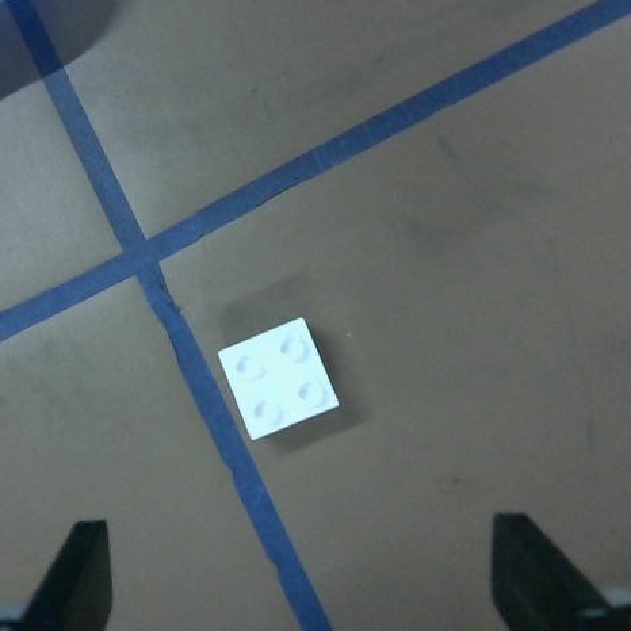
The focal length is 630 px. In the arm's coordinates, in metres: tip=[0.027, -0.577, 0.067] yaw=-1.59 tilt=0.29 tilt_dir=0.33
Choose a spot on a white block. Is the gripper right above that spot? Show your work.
White block: pixel (276, 374)
Where the gripper would land: (304, 496)
Offset right in the picture ≈ -0.007 m
Offset up in the picture ≈ 0.043 m
Picture right, in the arm's axes = (cos(yaw), sin(yaw)) = (cos(-1.59), sin(-1.59)) = (-0.019, -1.000)
Picture up, in the arm's axes = (-sin(yaw), cos(yaw)) = (1.000, -0.019)
Move = offset right × picture right + offset up × picture up = -0.007 × (-0.019, -1.000) + 0.043 × (1.000, -0.019) = (0.043, 0.006) m
New position = tip + move = (0.027, -0.577) + (0.043, 0.006) = (0.070, -0.571) m
Length of the move = √(0.043² + 0.006²) = 0.043 m
Lined up (within 0.02 m)? 0.043 ≥ 0.02, so no
